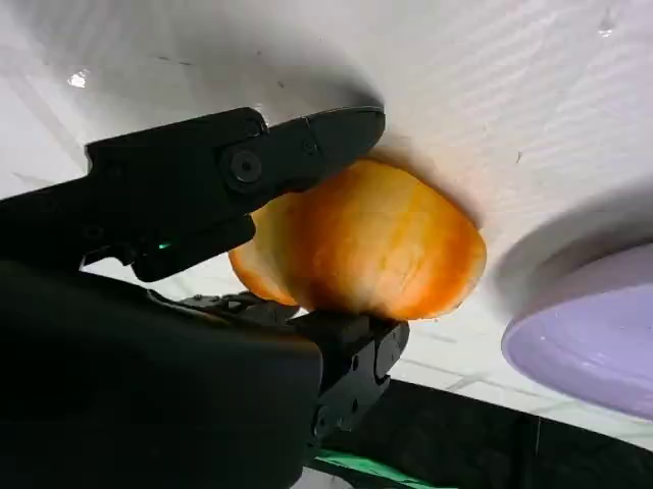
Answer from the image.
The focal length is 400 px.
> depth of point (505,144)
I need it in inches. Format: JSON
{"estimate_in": 4.9}
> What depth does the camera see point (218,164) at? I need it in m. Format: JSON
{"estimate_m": 0.080}
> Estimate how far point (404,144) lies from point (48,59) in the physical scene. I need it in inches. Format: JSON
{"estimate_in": 5.3}
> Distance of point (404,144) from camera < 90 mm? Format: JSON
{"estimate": false}
